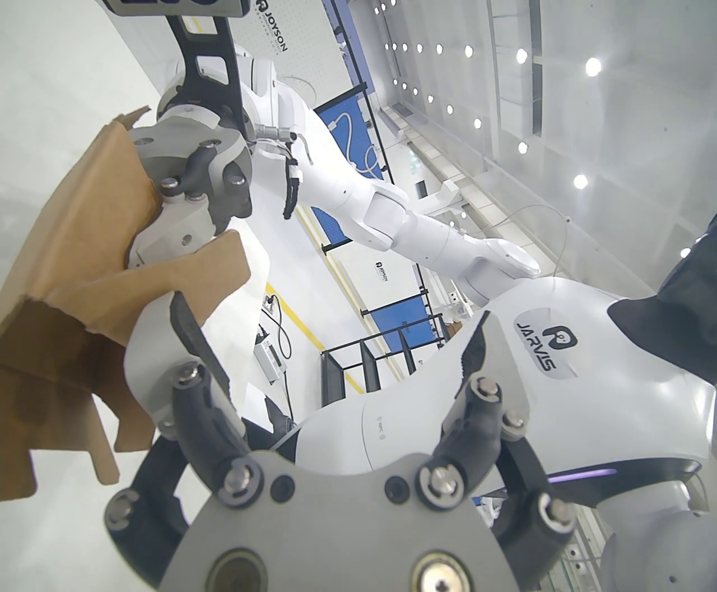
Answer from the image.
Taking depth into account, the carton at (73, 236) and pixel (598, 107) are 4.55 m apart.
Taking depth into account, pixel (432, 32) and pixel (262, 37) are 4.39 m apart.
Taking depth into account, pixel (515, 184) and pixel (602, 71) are 2.13 m apart.
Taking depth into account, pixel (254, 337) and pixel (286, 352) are 1.34 m apart.
